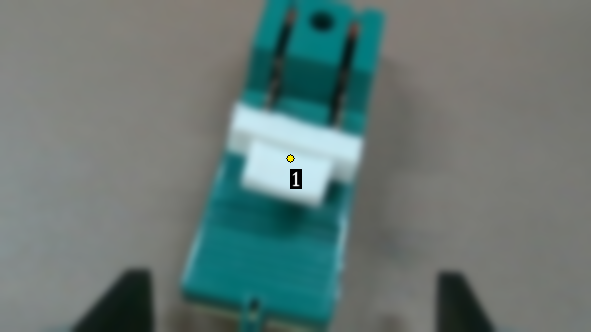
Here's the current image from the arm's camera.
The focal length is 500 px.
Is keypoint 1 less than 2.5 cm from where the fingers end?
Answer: no
